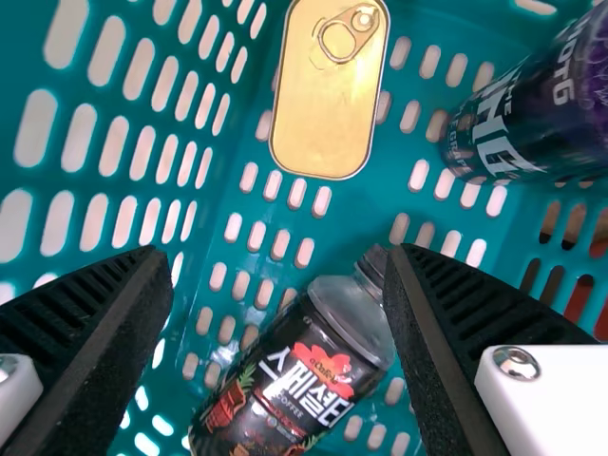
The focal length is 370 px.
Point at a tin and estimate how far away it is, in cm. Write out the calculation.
Location: (330, 90)
Opposite edges: (277, 78), (379, 93)
Span in pixels = sqrt((379 - 277)**2 + (93 - 78)**2) = 103 px
Actual span ~ 5.6 cm
Distance = focal length * actual span / span in pixels = 370 * 5.6 / 103 = 20.1 cm
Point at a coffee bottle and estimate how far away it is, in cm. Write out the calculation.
Location: (299, 375)
Opposite edges: (265, 331), (349, 411)
Span in pixels = sqrt((349 - 265)**2 + (411 - 331)**2) = 116 px
Actual span ~ 6.2 cm
Distance = focal length * actual span / span in pixels = 370 * 6.2 / 116 = 19.8 cm
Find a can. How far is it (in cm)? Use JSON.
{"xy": [522, 119], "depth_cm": 13.3}
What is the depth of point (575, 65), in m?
0.103
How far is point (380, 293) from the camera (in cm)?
20.1
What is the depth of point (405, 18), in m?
0.237
